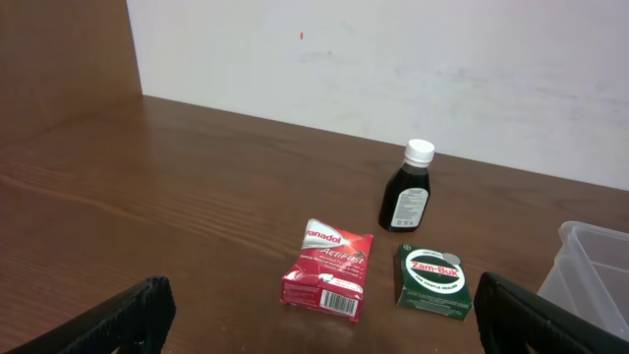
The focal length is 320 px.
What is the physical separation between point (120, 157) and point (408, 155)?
0.411 meters

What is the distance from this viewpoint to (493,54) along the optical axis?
0.496 m

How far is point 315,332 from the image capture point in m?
0.265

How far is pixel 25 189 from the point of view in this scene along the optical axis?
38.7cm

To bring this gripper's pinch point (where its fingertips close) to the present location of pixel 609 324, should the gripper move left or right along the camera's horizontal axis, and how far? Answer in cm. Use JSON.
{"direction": "right", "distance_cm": 16.8}

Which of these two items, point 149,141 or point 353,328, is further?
point 149,141

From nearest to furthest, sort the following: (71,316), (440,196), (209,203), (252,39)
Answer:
(71,316) < (209,203) < (440,196) < (252,39)

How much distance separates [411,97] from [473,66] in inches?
4.19

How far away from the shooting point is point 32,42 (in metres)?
0.480

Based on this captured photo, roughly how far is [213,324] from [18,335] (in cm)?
14.2

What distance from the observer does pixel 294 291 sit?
27.5 cm

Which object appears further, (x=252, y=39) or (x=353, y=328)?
(x=252, y=39)

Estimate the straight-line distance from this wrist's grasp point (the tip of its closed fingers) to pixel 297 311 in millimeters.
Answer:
204

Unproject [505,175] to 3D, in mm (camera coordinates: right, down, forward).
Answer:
(326, -4, 549)

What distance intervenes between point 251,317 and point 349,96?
0.431 metres

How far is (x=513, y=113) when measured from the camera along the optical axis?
0.530m

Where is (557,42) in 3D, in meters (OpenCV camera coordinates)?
(0.355, -0.199, 0.467)

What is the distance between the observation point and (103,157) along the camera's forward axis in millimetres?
467

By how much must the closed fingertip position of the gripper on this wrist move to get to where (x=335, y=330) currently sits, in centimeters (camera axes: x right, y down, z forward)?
(1.6, 9.5, 17.3)

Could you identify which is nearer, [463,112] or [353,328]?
[353,328]

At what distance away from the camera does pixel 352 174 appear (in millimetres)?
498

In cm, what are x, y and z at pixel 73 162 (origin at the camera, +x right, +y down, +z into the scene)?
(-34.7, -2.1, 44.9)

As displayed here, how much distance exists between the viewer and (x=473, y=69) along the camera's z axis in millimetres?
513

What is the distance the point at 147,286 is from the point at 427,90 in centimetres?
54.9

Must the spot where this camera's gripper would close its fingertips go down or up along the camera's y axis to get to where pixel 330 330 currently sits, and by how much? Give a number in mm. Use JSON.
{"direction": "down", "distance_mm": 95}

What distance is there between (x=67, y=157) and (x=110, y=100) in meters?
0.221

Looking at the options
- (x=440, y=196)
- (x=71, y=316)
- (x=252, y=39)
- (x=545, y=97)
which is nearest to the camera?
(x=71, y=316)
